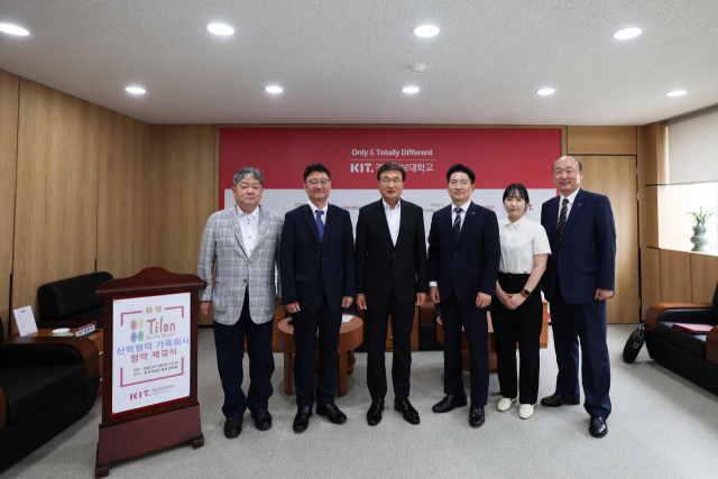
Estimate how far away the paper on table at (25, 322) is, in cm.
332.4
